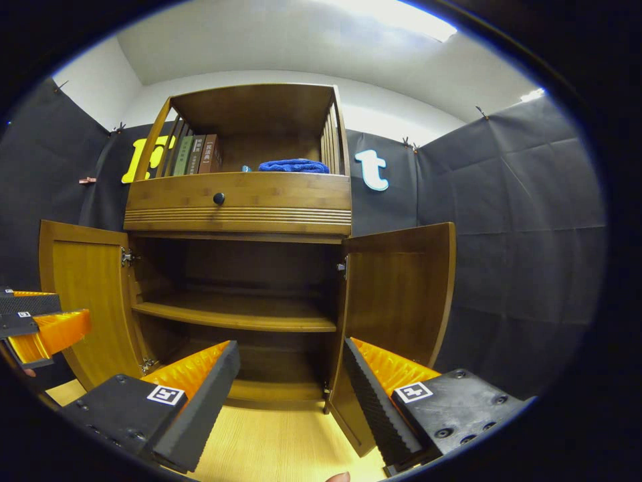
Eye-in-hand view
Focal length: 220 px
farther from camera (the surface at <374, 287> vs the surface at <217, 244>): surface at <217, 244>
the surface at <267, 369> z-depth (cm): 64.8
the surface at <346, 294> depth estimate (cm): 46.3
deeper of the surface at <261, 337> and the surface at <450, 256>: surface at <261, 337>
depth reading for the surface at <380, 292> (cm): 33.0
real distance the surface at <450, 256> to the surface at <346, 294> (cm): 30.2
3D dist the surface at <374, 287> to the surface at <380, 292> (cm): 2.4
